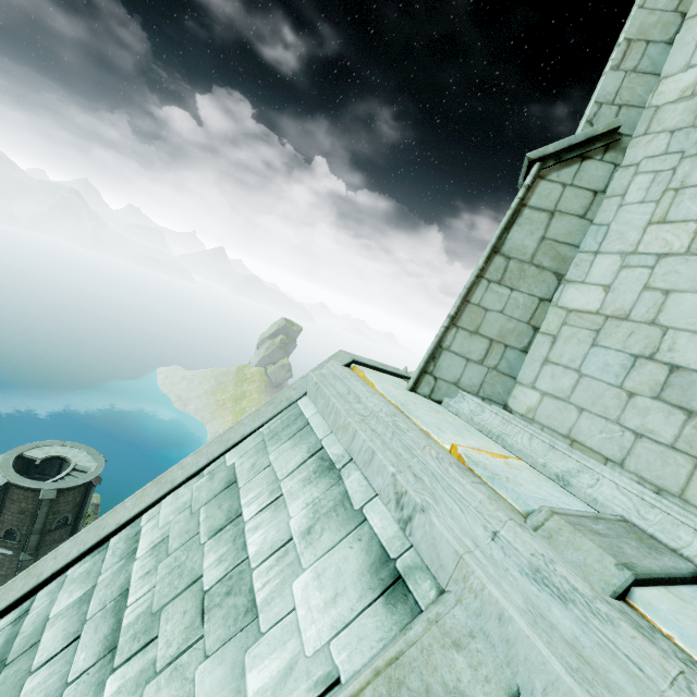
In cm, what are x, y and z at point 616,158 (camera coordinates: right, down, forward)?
(325, -230, 422)

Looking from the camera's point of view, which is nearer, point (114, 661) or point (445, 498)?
point (445, 498)

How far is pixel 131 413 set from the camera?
75500mm

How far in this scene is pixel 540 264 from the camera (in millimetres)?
4492

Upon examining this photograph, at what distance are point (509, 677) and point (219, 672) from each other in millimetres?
2063

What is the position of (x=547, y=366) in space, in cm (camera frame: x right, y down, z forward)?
(243, 22, 427)

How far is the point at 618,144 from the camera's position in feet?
13.9

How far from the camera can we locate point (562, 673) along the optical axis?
5.35 ft

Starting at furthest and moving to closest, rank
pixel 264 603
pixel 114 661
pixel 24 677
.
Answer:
pixel 24 677
pixel 114 661
pixel 264 603

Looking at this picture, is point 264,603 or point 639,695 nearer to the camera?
point 639,695

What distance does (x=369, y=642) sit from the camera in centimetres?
225

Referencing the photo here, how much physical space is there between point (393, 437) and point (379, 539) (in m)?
0.98

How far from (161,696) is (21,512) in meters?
34.7

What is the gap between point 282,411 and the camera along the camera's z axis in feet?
16.9

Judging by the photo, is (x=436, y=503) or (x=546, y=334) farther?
(x=546, y=334)

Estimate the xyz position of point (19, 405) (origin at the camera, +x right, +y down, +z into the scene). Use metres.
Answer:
(-61.74, 10.72, 65.31)

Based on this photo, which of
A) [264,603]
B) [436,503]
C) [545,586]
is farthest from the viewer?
[264,603]

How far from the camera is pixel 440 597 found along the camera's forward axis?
2.25 metres

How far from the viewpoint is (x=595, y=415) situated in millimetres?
3652

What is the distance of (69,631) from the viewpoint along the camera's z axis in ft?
12.1

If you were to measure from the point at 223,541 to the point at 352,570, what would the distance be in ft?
5.39

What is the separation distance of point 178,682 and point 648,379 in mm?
4800

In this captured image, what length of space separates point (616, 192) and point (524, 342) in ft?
6.67
